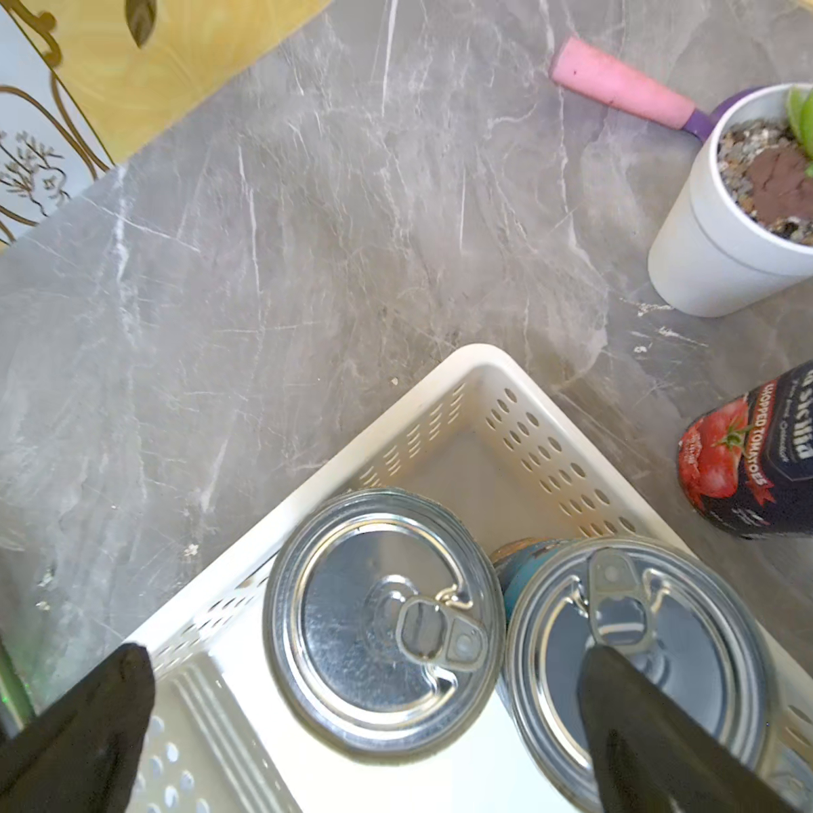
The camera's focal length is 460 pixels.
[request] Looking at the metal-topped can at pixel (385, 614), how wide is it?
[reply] about 85 mm
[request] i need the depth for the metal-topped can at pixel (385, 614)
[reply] about 165 mm
